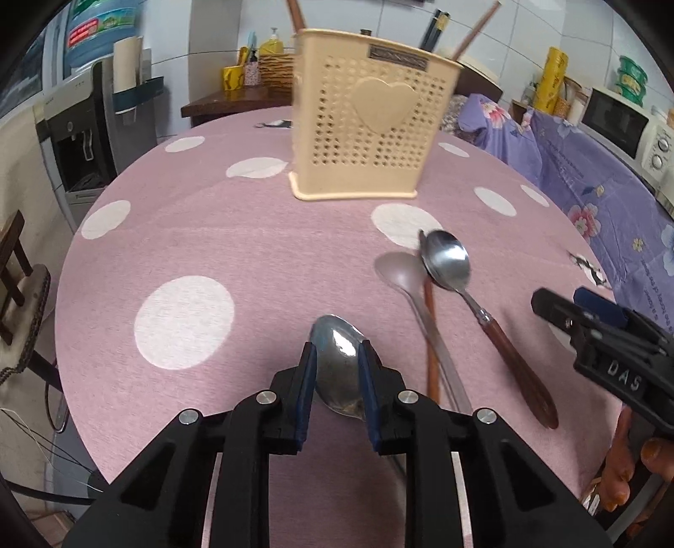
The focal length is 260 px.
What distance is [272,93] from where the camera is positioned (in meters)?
0.635

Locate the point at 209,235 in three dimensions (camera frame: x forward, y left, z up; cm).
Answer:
(18.6, 10.3, 3.8)

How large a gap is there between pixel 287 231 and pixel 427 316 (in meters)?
0.122

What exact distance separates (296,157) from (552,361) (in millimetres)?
282

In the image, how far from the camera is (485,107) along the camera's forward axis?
0.547 meters

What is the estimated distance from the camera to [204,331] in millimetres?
134

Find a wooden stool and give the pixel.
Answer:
(16, 261)

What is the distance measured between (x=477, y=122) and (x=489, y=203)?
45.6cm

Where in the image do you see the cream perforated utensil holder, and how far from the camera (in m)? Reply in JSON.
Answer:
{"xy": [366, 126], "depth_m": 0.186}

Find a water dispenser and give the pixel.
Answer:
(84,126)

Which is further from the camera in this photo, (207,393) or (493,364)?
(493,364)

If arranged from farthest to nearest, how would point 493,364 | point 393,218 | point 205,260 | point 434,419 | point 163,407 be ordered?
point 393,218, point 205,260, point 493,364, point 163,407, point 434,419

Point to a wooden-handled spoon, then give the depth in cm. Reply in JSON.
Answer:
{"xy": [463, 278], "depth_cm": 17.3}

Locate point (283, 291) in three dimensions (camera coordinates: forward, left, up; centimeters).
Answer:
(16.1, 3.4, -0.5)

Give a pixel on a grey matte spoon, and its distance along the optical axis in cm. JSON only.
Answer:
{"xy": [400, 269], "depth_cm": 18.2}

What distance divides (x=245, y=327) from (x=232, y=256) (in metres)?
0.060

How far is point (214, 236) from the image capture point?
186 mm

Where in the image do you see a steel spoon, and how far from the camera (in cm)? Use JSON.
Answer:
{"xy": [339, 366], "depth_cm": 12.2}

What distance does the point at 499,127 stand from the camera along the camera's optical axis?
544mm

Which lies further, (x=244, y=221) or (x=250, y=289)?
(x=244, y=221)

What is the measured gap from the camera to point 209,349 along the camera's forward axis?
0.419 ft

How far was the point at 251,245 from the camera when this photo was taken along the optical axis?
184mm

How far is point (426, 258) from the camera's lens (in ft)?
0.585
